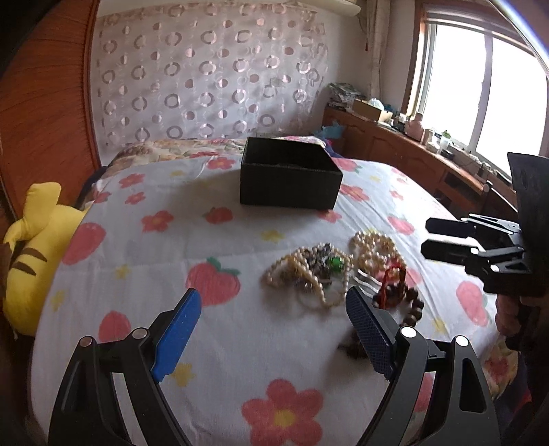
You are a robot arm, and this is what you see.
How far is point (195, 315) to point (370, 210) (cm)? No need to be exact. About 29 centimeters.
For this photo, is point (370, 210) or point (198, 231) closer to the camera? Point (198, 231).
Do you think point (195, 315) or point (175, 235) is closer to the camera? Point (195, 315).
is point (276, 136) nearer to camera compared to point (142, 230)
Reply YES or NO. NO.
